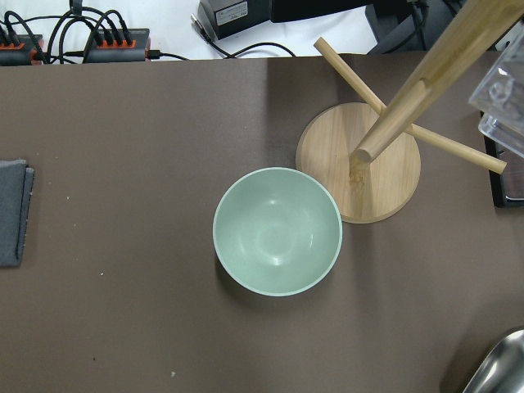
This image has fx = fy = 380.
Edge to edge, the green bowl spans 13.5 cm.
